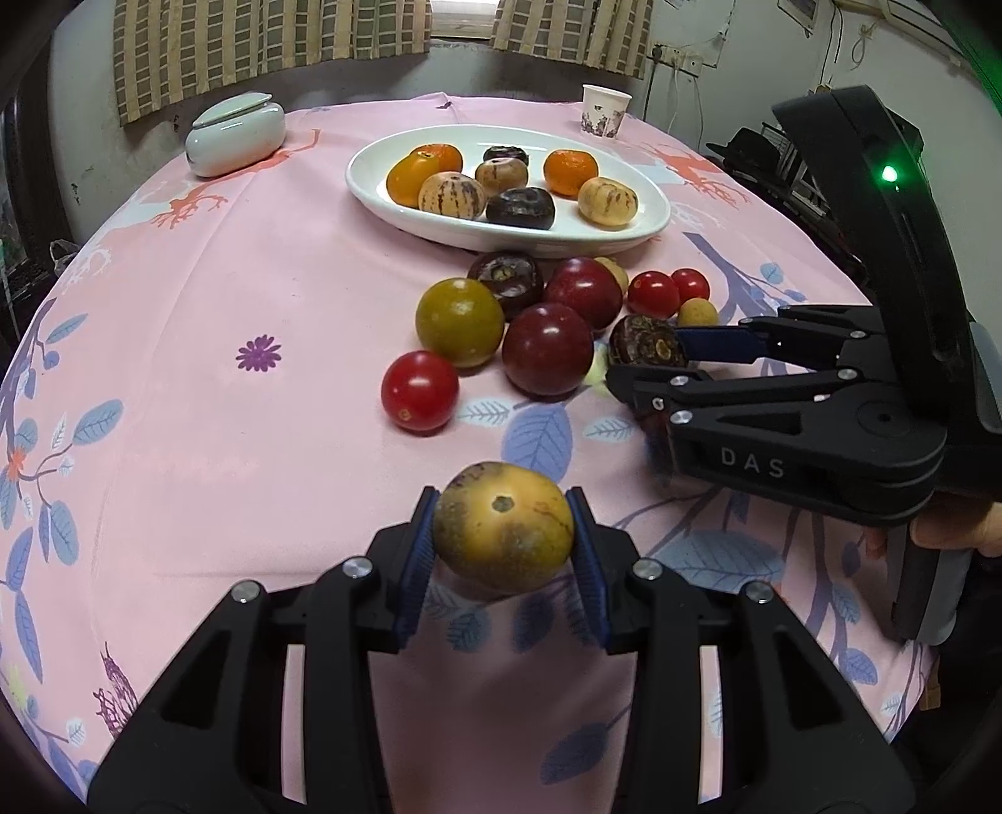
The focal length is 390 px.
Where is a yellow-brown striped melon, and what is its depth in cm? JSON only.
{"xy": [503, 536], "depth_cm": 9.2}
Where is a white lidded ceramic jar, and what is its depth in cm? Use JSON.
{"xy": [235, 135], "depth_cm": 28.3}
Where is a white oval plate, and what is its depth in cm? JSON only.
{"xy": [645, 210], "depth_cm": 27.3}
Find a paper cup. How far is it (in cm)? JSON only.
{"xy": [605, 110], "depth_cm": 41.5}
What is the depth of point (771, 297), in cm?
26.3
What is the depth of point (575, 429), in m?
0.162
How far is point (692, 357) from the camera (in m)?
0.180
